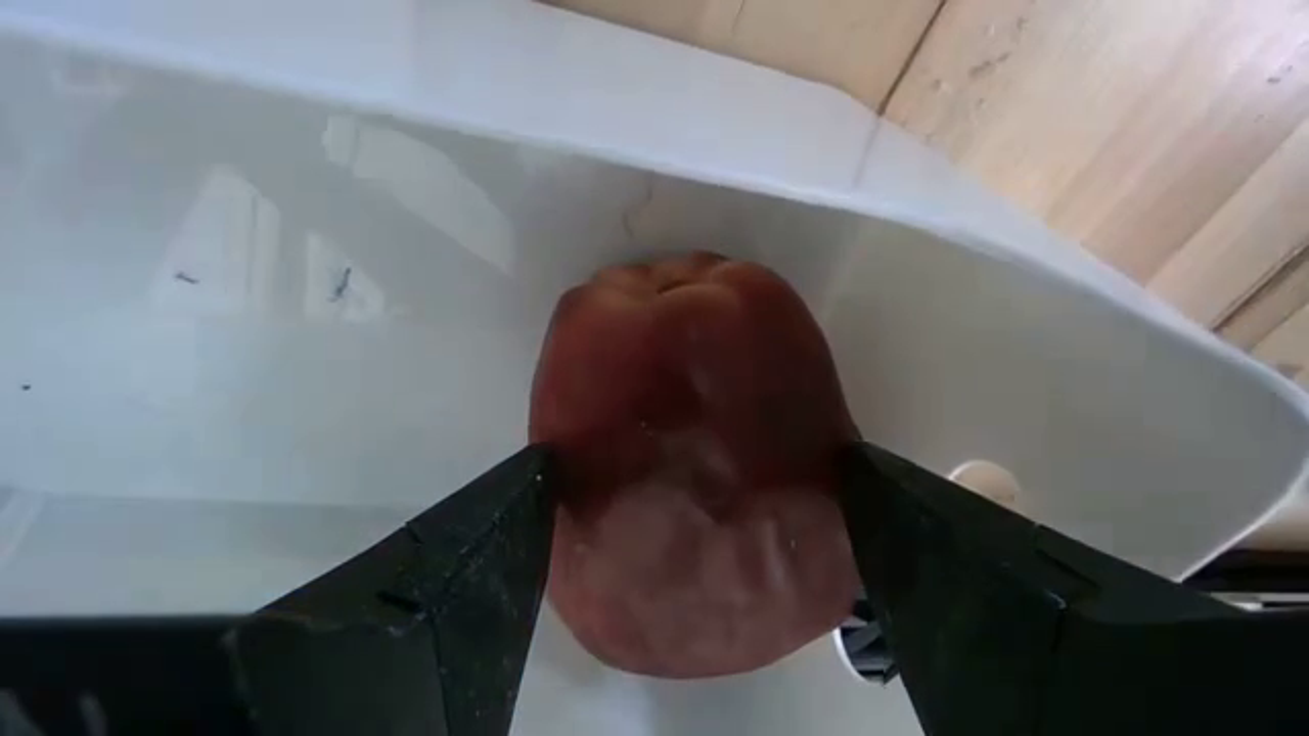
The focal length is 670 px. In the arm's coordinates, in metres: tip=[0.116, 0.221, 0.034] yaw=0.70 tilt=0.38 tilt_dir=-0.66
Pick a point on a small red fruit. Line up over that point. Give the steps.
Small red fruit: at (696, 389)
Going straight down, the gripper lands at: (713, 479)
Offset right in the image ≈ -0.003 m
Offset up in the image ≈ 0.017 m
Image right, in the arm's axes = (cos(yaw), sin(yaw)) = (cos(0.70), sin(0.70)) = (0.765, 0.644)
Image up, in the arm's axes = (-sin(yaw), cos(yaw)) = (-0.644, 0.765)
Move = offset right × image right + offset up × image up = -0.003 × (0.765, 0.644) + 0.017 × (-0.644, 0.765) = (-0.013, 0.011) m
Goal = tip + move = (0.116, 0.221) + (-0.013, 0.011) = (0.103, 0.232) m
Length of the move = √((-0.013)² + 0.011²) = 0.017 m
Lined up before moving (within 0.02 m)? 0.017 < 0.02, so yes
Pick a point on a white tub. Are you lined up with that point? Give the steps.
White tub: at (309, 268)
Going straight down, the gripper lands at: (713, 479)
Offset right in the image ≈ -0.067 m
Offset up in the image ≈ 0.021 m
Image right, in the arm's axes = (cos(yaw), sin(yaw)) = (cos(0.70), sin(0.70)) = (0.765, 0.644)
Image up, in the arm's axes = (-sin(yaw), cos(yaw)) = (-0.644, 0.765)
Move = offset right × image right + offset up × image up = -0.067 × (0.765, 0.644) + 0.021 × (-0.644, 0.765) = (-0.065, -0.027) m
Goal = tip + move = (0.116, 0.221) + (-0.065, -0.027) = (0.051, 0.194) m
Length of the move = √((-0.065)² + (-0.027)²) = 0.070 m
Lined up (within 0.02 m)? 0.070 ≥ 0.02, so no
